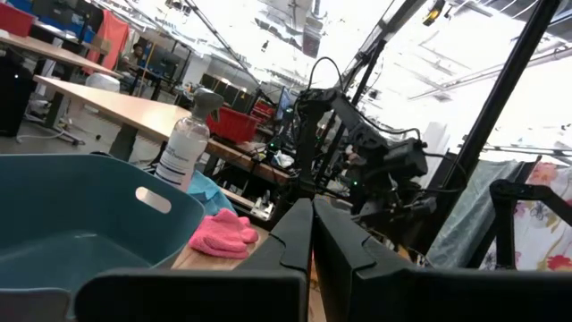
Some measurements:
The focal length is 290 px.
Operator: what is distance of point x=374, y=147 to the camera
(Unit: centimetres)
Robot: 61 centimetres.
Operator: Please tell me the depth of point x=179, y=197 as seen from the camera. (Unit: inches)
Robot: 16 inches.
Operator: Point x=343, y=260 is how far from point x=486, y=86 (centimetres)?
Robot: 527 centimetres.
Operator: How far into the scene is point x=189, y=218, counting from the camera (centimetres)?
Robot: 40 centimetres.
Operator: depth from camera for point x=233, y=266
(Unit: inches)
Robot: 21 inches.
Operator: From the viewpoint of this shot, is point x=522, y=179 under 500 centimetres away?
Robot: Yes.
